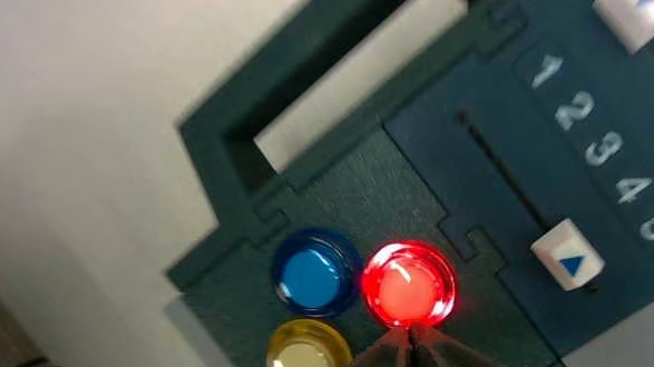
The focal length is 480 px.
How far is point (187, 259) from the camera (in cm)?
17.8
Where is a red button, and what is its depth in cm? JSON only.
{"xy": [409, 286], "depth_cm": 16.0}
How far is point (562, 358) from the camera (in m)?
0.163
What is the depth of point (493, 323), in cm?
16.4
